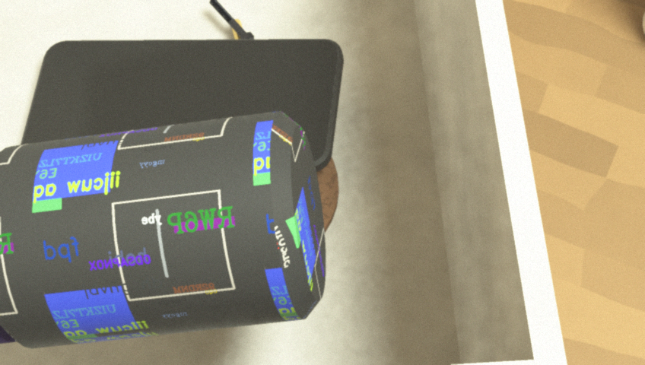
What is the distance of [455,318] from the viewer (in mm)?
582

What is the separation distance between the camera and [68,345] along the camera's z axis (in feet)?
1.90

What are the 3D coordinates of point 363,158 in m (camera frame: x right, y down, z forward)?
(0.020, -0.011, 0.632)

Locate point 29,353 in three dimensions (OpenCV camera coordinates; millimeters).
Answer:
(-127, 74, 576)

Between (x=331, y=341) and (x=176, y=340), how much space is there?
67 millimetres

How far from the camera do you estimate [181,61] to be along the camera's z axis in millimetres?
640

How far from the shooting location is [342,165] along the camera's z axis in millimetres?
630

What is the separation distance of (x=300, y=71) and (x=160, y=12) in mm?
101

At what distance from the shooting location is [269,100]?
24.38 inches

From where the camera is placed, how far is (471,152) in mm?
499

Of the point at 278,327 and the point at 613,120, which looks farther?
the point at 613,120

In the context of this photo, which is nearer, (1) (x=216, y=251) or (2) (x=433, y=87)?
(1) (x=216, y=251)

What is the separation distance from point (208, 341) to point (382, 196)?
0.352 ft

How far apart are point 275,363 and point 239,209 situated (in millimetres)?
143

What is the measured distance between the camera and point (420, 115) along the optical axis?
0.65 m

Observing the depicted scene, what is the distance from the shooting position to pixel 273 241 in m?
0.45

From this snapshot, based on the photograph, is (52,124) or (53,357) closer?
(53,357)
